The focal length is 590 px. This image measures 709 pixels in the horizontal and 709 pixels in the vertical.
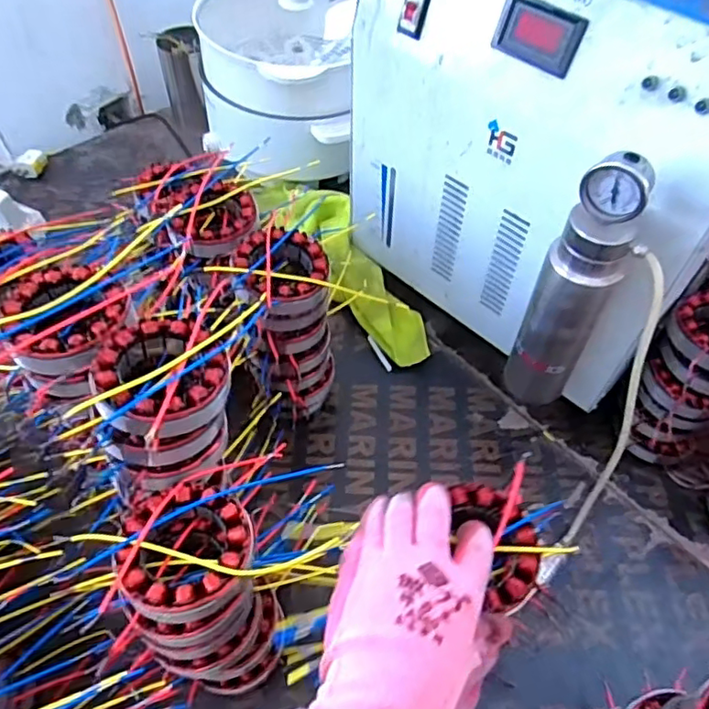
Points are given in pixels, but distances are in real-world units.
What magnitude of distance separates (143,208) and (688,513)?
0.641 m

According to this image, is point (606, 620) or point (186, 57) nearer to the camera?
point (606, 620)

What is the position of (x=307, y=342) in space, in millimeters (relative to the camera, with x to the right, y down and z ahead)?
(-46, -12, 575)

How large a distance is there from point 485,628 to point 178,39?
36.07 inches

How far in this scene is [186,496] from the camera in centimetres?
41.2

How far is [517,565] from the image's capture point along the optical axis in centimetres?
38.0

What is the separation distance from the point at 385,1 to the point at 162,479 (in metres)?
0.450

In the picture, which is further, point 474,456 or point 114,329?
point 474,456

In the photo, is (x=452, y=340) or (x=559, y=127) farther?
(x=452, y=340)

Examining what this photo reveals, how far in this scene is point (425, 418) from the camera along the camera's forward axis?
694mm

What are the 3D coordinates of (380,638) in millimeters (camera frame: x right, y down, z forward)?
(13, 139, 290)

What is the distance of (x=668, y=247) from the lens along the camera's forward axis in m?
0.468

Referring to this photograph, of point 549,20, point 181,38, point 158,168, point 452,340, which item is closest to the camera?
point 549,20

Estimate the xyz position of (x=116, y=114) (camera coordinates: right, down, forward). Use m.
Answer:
(-0.439, -0.444, 1.098)

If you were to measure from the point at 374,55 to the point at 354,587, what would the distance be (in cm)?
48.0

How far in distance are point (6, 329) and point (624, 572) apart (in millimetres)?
581

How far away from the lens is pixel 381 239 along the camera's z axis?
2.411 ft

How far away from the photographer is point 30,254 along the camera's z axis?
1.857ft

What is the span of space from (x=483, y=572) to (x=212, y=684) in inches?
10.74

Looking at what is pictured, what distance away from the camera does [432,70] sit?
20.88 inches

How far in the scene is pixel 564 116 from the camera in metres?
0.472

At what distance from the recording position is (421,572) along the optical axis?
0.314 metres

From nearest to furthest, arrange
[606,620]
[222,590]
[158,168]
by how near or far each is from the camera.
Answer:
[222,590], [606,620], [158,168]
